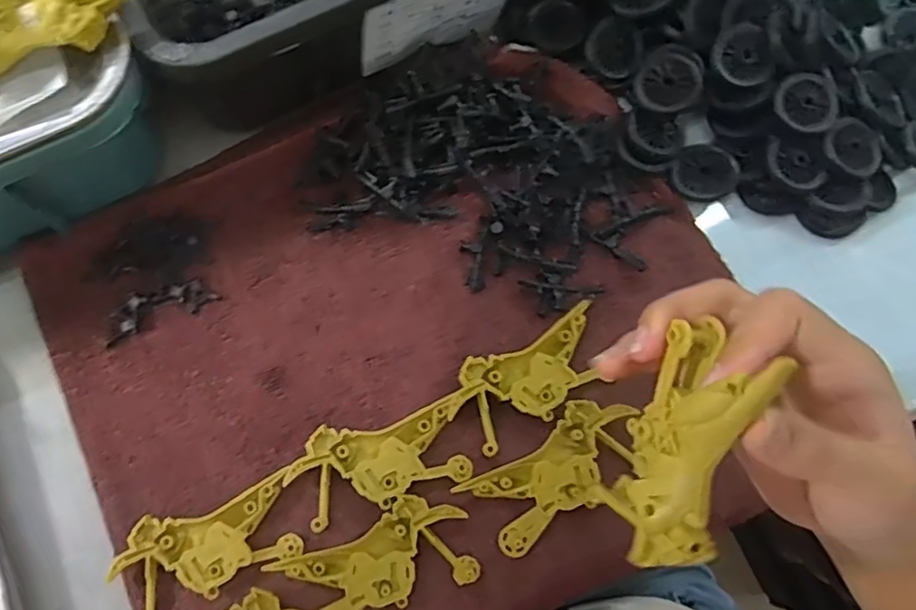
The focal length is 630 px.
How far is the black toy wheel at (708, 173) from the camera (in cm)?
38.2
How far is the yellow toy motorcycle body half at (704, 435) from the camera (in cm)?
23.1
